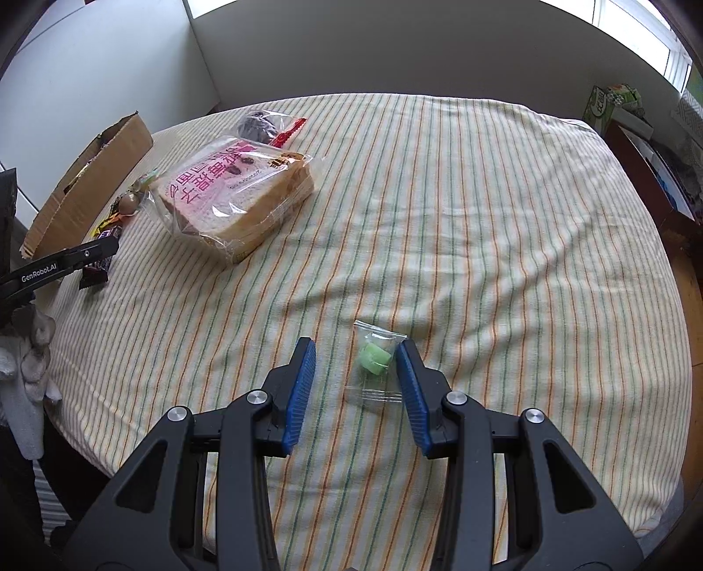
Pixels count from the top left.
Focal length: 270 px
[INFO] the point at (416, 290) depth: 13.6 centimeters
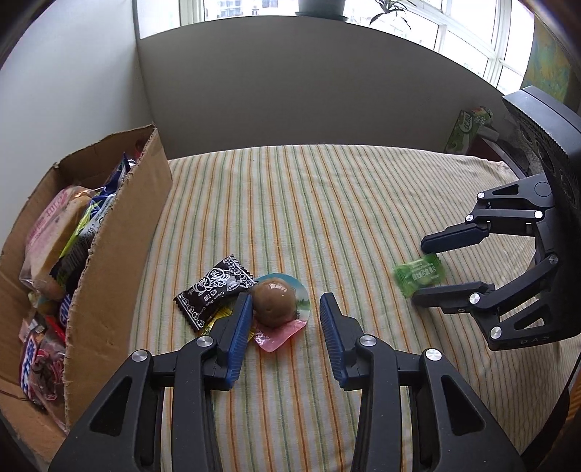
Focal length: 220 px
[INFO] the point at (443, 95) depth: 53.5 centimeters
